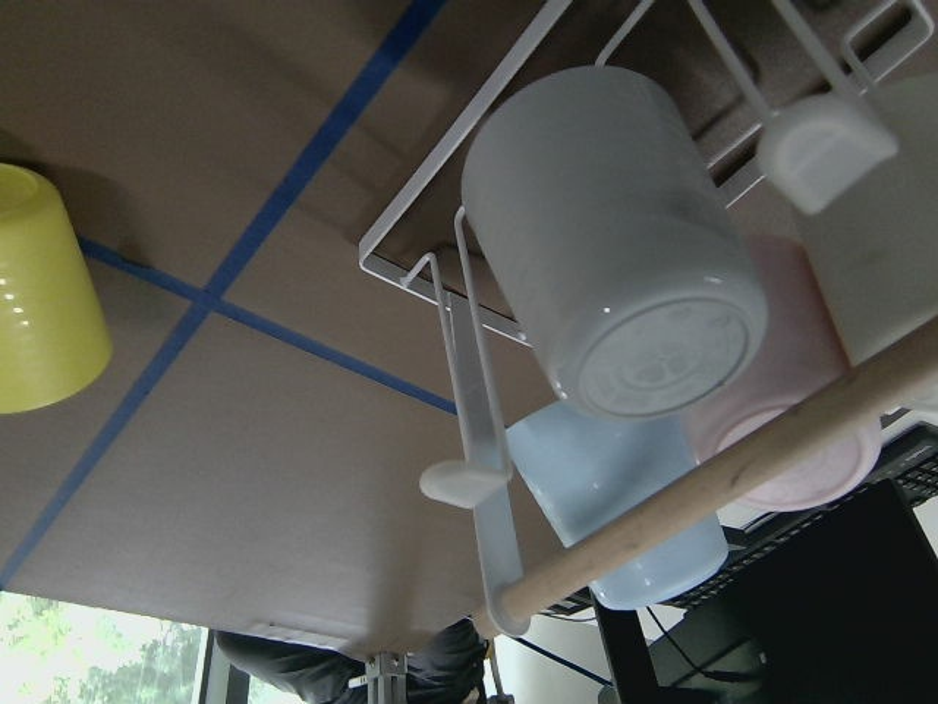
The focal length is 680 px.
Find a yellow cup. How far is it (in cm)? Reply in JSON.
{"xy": [53, 333], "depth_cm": 29.0}
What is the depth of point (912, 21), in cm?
27.4
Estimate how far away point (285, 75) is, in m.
0.267
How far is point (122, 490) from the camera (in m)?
0.468
